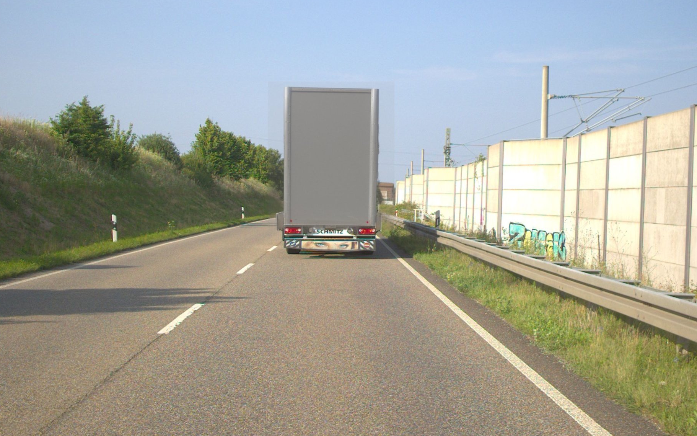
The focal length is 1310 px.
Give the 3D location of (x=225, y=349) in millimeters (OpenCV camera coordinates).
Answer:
(-1238, 1318, 13209)

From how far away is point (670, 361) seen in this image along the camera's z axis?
457 inches

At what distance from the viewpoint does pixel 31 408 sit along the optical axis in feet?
31.2

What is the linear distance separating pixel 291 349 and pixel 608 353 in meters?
3.17

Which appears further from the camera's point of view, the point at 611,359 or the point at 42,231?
the point at 42,231

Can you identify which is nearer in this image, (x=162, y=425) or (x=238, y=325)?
(x=162, y=425)

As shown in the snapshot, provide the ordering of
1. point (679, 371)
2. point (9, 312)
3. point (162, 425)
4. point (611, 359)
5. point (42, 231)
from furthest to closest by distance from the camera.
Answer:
point (42, 231) > point (9, 312) > point (611, 359) > point (679, 371) > point (162, 425)

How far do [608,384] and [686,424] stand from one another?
199cm

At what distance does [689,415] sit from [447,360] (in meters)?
3.75

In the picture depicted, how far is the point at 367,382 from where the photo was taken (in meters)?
11.0

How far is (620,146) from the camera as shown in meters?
43.0

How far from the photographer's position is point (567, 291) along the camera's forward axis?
17.7 meters

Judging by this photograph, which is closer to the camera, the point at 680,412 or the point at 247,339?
the point at 680,412

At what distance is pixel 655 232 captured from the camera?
37.9m

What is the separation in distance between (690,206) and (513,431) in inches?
1049

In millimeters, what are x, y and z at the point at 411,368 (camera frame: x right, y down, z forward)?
(578, 1360, 11985)

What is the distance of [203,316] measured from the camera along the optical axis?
55.4ft

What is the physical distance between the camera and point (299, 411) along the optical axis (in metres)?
9.49

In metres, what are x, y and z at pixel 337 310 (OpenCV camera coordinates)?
(-0.16, 1.26, 17.99)

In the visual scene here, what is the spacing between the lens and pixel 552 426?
8.99 metres

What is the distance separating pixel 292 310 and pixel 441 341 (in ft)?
13.6

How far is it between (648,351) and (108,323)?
24.1 ft

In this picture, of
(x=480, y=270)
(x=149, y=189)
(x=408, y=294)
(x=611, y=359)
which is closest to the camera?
(x=611, y=359)
